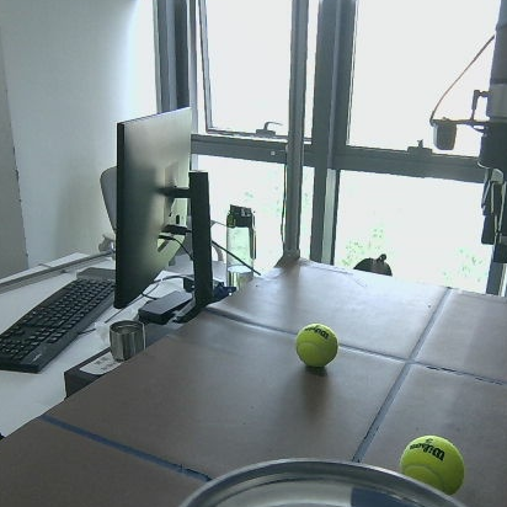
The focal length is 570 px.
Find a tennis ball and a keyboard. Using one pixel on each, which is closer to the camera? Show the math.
Tennis ball: at (432, 462), depth ≈ 59.9 cm
Keyboard: at (53, 324), depth ≈ 120.4 cm
Comparison: 59.9 < 120.4
Closer to the camera: tennis ball
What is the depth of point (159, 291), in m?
1.444
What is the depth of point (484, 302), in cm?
120.2
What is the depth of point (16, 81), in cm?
205.5
